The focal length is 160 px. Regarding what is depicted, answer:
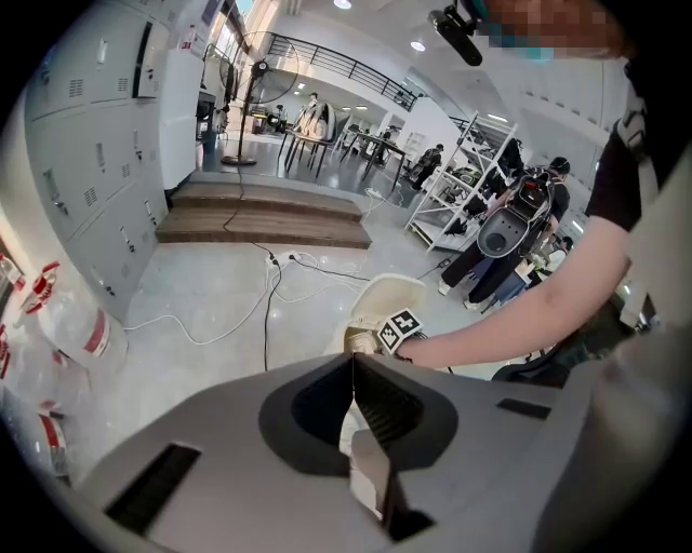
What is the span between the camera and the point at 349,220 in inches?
65.91

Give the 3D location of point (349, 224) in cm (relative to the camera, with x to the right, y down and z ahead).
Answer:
(0.1, -50.5, 162.8)

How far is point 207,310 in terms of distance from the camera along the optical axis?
2.245 ft

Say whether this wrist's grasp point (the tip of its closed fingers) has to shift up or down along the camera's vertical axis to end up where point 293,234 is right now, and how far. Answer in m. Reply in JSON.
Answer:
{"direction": "up", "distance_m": 0.350}

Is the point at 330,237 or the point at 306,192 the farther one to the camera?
the point at 306,192

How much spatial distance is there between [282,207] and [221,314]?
3.300ft

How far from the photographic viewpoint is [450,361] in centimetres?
27.4

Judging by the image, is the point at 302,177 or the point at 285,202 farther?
the point at 302,177

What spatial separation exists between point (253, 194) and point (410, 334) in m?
1.526

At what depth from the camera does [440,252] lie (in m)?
2.355

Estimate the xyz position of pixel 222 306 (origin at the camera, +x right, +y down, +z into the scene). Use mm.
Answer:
(-686, 178, 737)

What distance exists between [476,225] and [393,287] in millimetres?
2576

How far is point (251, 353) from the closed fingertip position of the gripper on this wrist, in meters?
0.792

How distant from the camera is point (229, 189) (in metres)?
1.138

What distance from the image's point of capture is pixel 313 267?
45.97 inches

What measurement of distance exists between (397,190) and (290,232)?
2.532 metres

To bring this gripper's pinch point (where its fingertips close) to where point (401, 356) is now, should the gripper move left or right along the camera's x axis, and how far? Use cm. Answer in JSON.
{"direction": "right", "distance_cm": 11.3}

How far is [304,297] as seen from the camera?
0.976 meters

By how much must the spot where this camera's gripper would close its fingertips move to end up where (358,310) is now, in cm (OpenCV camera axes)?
(2.0, 6.5, 39.5)

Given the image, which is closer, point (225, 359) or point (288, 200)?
point (225, 359)

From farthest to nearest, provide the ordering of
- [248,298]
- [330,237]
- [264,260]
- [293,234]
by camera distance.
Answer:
[330,237] > [293,234] > [264,260] > [248,298]

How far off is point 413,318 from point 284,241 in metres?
1.122

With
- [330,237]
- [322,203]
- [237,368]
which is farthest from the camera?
[322,203]

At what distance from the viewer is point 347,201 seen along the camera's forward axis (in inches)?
70.52

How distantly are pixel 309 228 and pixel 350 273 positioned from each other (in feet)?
1.709

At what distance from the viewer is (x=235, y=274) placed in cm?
88.9

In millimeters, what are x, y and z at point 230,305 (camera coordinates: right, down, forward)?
(-646, 174, 763)
